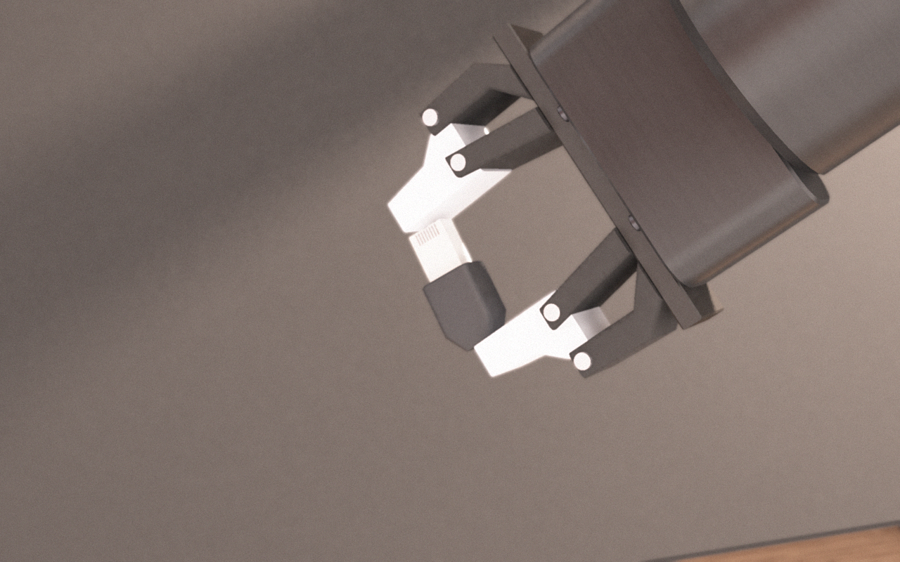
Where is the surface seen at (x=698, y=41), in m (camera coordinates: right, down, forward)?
(0.056, -0.054, 0.250)

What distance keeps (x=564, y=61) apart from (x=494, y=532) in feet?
0.827

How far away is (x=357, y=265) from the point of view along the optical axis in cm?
50.9

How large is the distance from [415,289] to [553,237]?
68 mm

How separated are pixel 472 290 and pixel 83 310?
258 millimetres

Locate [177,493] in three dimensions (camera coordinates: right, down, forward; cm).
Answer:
(-11.7, 9.1, 47.9)

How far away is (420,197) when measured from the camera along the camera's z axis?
31.1 centimetres

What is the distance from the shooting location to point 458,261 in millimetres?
315

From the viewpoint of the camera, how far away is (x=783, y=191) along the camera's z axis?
26.0 cm

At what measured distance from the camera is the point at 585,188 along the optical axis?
1.707 ft

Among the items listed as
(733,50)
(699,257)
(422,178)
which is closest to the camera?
(733,50)

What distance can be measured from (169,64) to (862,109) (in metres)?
0.375

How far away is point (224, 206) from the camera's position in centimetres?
51.7

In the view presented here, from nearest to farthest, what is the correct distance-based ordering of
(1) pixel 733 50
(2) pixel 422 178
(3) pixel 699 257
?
(1) pixel 733 50, (3) pixel 699 257, (2) pixel 422 178

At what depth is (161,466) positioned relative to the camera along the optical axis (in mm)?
482

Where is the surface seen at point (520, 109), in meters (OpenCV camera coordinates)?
(0.034, -0.082, 0.532)

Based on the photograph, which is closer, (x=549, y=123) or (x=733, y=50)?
(x=733, y=50)

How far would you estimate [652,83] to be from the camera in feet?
0.894

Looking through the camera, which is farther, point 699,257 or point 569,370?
point 569,370

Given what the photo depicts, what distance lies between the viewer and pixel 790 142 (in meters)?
0.252

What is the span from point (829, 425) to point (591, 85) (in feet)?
0.889

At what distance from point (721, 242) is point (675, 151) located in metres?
0.025
